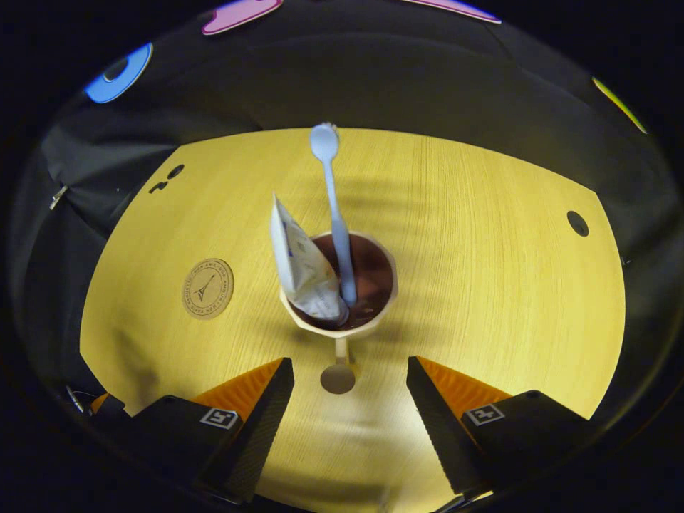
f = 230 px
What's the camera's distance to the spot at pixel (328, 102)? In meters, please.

0.292 m.

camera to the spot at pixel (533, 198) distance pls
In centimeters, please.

25.8 cm.

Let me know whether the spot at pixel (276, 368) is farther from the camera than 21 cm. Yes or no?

No.

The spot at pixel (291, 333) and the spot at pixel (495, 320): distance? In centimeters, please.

22.2 cm.

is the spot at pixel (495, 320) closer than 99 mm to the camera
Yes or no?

No.

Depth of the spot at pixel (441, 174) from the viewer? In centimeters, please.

29.5 cm.

